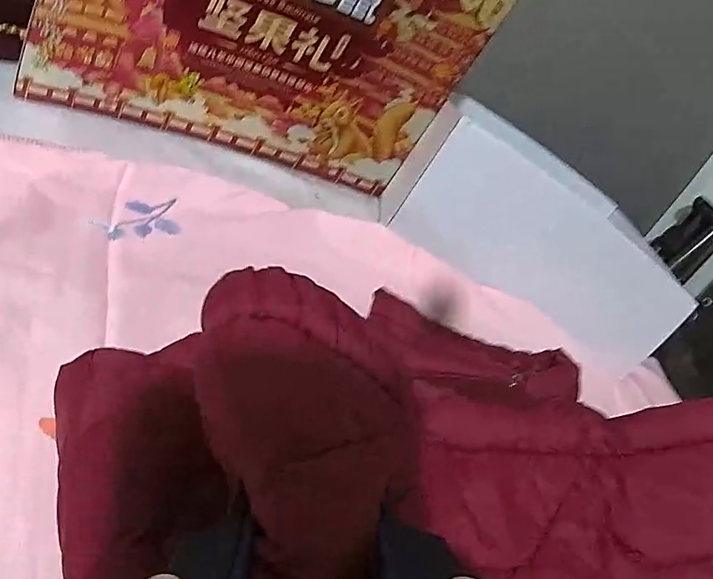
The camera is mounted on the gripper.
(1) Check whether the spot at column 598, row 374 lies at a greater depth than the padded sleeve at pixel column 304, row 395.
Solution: Yes
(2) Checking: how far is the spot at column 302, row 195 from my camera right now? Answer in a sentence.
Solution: That's 48.6 centimeters.
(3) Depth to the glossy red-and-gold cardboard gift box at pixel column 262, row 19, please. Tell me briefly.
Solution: About 40.4 centimeters from the camera.
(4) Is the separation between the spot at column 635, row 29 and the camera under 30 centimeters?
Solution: No
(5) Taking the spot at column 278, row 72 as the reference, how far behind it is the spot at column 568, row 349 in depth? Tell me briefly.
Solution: Something like 7.9 centimeters.
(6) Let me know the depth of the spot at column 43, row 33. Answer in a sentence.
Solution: The depth is 34.5 centimeters.
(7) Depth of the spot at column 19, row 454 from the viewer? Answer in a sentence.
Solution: Its depth is about 15.7 centimeters.
